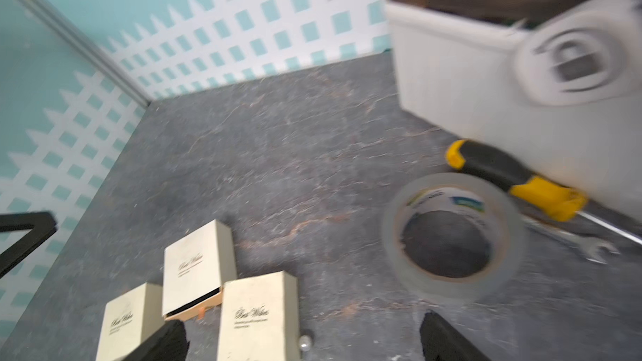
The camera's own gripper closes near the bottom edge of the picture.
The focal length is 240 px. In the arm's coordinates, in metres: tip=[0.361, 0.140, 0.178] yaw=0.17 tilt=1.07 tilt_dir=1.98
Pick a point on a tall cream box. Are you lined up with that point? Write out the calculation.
Tall cream box: at (132, 313)
Going straight down, the gripper lands at: (369, 352)
Error right in the picture ~ -0.308 m
Error up in the picture ~ 0.042 m
Picture right, in the arm's axes = (cos(yaw), sin(yaw)) = (cos(0.17), sin(0.17)) = (0.986, 0.169)
Picture up, in the arm's axes = (-sin(yaw), cos(yaw)) = (-0.169, 0.986)
Move = error right * picture right + error up * picture up = -0.308 * (0.986, 0.169) + 0.042 * (-0.169, 0.986) = (-0.311, -0.011) m
Target = tip + move = (0.361, 0.140) + (-0.311, -0.011) = (0.050, 0.129) m
Length of the move = sqrt((-0.311)**2 + (-0.011)**2) = 0.311 m
Lined up (within 0.02 m)? 0.311 >= 0.02, so no
